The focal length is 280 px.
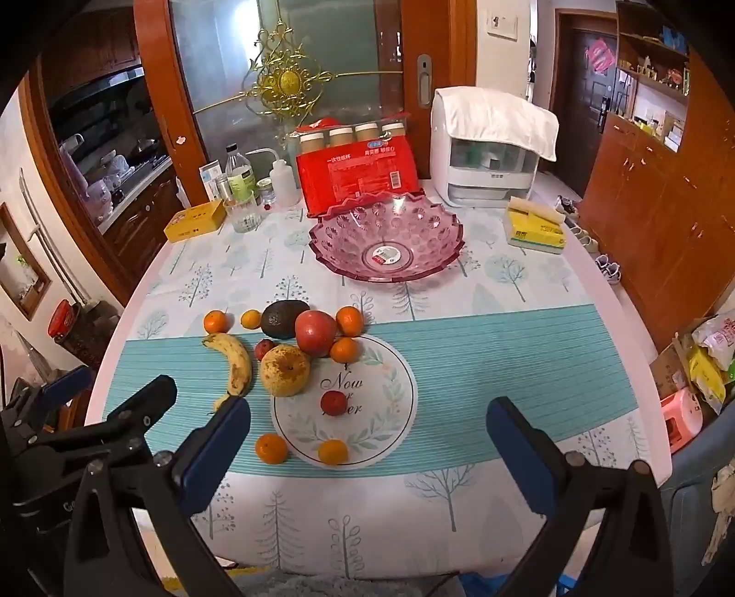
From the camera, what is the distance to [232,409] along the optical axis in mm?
99

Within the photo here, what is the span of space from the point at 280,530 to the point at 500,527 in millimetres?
267

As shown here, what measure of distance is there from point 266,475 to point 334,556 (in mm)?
136

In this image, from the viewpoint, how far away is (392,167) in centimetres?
59.7

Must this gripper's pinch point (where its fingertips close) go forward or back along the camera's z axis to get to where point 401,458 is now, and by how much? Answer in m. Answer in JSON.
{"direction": "forward", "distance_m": 0.183}

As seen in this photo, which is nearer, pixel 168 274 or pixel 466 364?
pixel 466 364

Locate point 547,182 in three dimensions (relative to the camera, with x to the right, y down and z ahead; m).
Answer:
(1.905, -1.418, 2.293)

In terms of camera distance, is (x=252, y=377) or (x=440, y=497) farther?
(x=252, y=377)

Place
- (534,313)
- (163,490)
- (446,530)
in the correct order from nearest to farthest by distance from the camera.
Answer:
(163,490) → (446,530) → (534,313)

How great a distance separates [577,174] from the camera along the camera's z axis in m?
2.085

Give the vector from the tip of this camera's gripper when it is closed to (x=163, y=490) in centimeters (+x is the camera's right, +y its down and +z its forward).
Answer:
(-6.0, 1.4, -7.7)

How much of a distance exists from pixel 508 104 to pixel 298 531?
0.835m

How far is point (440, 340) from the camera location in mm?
412

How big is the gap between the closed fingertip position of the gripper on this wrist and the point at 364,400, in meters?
0.246

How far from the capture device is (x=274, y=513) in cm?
27.1

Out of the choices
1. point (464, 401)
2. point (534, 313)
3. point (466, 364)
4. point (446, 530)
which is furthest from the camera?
point (534, 313)

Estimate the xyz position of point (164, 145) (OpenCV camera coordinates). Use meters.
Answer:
(-1.529, -1.277, 1.395)

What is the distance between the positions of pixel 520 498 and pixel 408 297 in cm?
35.5

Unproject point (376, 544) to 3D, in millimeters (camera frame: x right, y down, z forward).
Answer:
(10, 264, 246)

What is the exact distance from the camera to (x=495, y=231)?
0.571 meters

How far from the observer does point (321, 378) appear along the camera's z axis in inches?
15.23

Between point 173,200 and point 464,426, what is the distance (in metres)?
2.057

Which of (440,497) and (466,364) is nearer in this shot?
(440,497)

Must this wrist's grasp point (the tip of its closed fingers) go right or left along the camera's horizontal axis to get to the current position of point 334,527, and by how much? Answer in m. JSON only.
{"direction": "left", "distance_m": 0.041}

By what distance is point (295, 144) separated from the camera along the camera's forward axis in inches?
21.18

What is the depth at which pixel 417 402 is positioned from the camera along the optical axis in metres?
0.357

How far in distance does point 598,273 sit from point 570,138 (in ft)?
9.419
